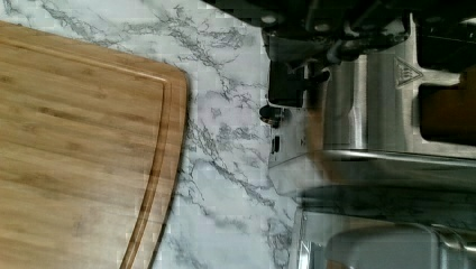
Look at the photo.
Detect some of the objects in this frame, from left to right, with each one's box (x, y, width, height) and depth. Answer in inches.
1. wooden cutting board: [0, 22, 186, 247]; 14.2 in
2. stainless steel toaster: [269, 20, 207, 176]; 9.0 in

